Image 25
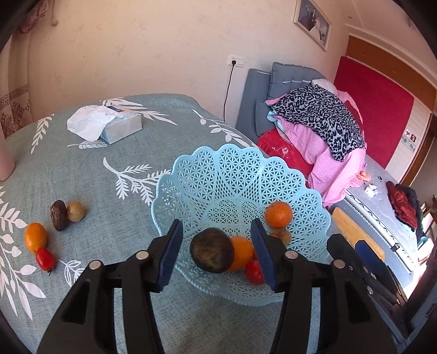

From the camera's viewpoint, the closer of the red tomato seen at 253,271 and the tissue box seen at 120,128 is the red tomato.
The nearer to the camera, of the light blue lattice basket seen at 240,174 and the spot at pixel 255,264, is the spot at pixel 255,264.
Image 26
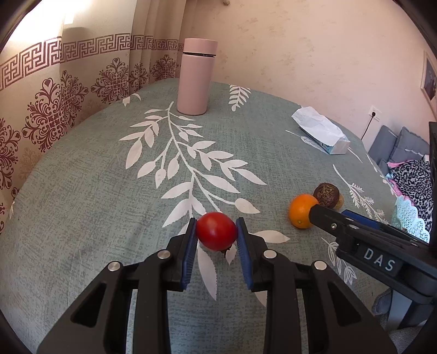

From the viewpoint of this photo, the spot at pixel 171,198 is seventeen centimetres away.
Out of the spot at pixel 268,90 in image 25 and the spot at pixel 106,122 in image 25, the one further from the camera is the spot at pixel 268,90 in image 25.
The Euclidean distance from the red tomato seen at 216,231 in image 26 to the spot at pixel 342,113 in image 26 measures one hundred thirty-nine centimetres.
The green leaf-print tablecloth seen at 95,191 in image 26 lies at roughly fifteen centimetres from the camera.
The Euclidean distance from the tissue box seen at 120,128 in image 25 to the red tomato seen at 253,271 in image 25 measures thirty-four centimetres.
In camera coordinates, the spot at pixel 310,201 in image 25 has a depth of twenty-two centimetres.
